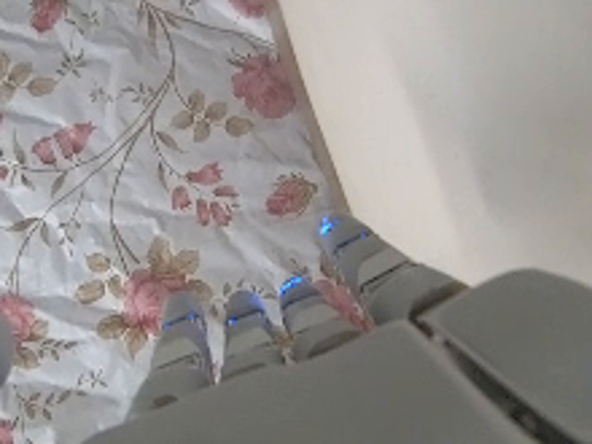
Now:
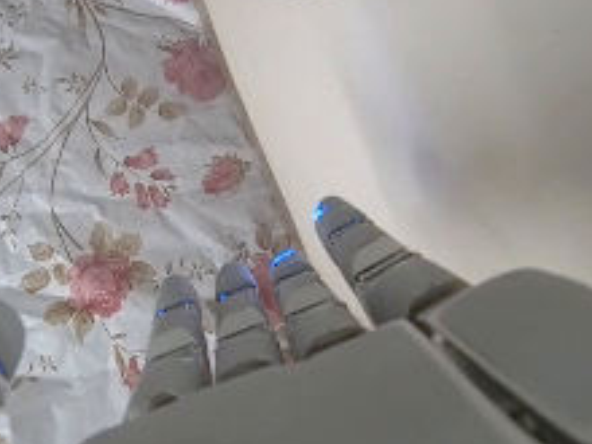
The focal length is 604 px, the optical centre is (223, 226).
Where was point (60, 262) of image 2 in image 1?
[116, 274]
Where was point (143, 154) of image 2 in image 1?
[207, 170]
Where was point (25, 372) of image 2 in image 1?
[73, 386]
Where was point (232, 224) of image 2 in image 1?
[295, 248]
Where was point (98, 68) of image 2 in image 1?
[166, 80]
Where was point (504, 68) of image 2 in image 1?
out of view
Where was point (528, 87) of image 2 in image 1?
out of view
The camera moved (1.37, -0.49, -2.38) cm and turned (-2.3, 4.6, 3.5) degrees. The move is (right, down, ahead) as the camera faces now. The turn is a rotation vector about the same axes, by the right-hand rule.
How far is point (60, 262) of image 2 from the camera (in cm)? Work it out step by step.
Same point in image 1: (116, 274)
Lens distortion: small
With the camera's turn undone = (116, 274) rotated by (2.3, -4.6, -3.5) degrees = (68, 258)
Parallax in x = 68 − 60 = 8 px, too small to triangulate
Depth ≈ 53.8 cm
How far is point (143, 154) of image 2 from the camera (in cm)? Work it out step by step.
Same point in image 1: (207, 170)
Lens distortion: small, but non-square pixels can throw off triangulation
Depth ≈ 56.2 cm
